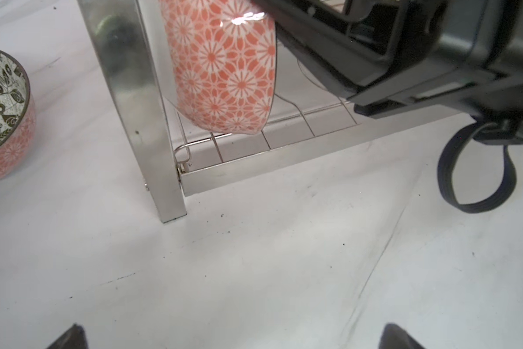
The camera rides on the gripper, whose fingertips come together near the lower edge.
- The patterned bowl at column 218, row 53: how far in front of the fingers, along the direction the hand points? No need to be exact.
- That'd be 7 centimeters.
